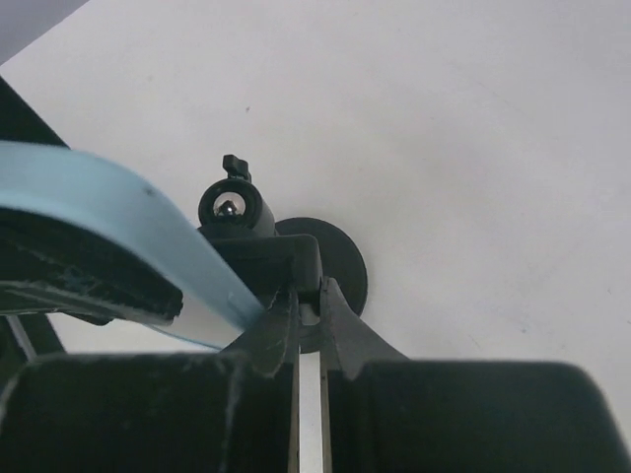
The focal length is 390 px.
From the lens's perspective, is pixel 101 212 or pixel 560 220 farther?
pixel 560 220

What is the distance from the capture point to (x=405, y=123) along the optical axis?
35.6 cm

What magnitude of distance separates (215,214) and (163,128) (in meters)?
0.285

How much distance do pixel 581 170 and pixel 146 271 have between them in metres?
0.346

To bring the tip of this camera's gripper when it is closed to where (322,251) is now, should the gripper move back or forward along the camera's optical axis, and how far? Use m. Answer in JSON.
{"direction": "forward", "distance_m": 0.162}

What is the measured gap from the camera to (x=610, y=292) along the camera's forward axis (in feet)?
0.940

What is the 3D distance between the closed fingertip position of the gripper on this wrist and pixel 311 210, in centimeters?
19.9

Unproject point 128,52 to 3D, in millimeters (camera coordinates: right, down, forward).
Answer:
(-217, -218, 439)

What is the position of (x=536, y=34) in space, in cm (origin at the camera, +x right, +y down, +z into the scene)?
(21.1, -19.9, 36.5)

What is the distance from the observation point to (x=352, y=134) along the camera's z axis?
1.184ft

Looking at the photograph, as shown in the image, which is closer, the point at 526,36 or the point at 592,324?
the point at 592,324

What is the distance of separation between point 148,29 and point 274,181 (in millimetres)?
266

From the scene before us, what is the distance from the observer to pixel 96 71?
43.8 cm

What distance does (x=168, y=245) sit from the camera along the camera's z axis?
0.088 metres

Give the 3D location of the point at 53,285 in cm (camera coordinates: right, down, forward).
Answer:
(-6.8, 1.1, 9.9)

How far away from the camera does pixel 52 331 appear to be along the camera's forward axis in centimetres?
34.3

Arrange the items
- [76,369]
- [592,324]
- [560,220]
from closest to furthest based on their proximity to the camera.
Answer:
[76,369], [592,324], [560,220]

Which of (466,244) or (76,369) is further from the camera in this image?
(466,244)

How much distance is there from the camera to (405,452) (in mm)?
29

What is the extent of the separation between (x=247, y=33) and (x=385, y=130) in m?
0.198

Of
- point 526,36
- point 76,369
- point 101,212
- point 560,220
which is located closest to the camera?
point 76,369

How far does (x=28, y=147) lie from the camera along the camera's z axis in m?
0.081

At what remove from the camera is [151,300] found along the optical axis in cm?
11.7

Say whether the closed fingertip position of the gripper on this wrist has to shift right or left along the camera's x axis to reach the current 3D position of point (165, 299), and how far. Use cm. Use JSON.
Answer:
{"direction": "left", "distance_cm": 4.7}

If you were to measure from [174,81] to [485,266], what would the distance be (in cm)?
36.5

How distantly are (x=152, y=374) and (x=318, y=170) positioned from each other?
33.0 cm

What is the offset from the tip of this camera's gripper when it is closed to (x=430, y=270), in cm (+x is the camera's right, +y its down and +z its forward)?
(9.3, 0.6, 16.2)
